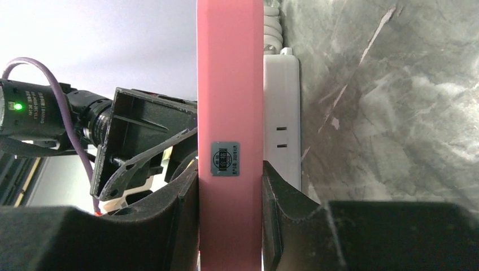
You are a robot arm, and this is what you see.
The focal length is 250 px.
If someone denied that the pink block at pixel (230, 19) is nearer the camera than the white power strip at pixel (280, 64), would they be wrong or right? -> Wrong.
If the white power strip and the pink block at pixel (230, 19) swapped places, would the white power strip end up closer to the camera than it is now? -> Yes.
